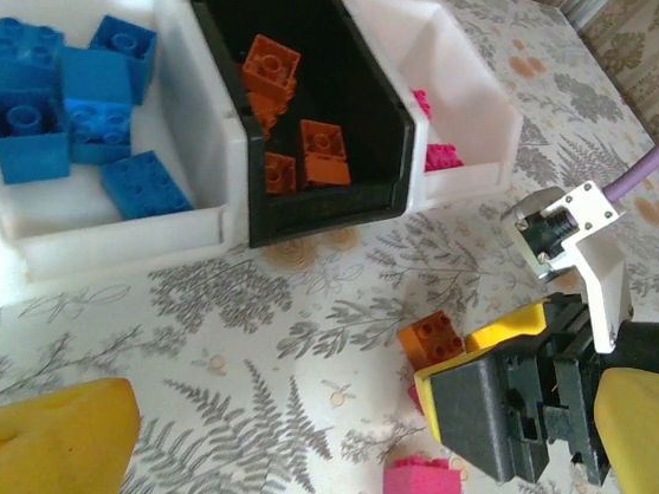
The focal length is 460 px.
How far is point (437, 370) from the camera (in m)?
0.24
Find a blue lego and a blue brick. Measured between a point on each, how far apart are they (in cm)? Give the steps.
Blue lego: at (25, 118), depth ≈ 23.5 cm
Blue brick: at (137, 183), depth ≈ 25.8 cm
Difference in the image plane ≈ 5.7 cm
Depth difference = 25.8 - 23.5 = 2.3 cm
Total distance = √(difference in the image plane² + depth difference²) = √(5.7² + 2.3²) = 6.1 cm
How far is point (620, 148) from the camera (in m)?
0.61
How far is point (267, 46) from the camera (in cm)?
31.5
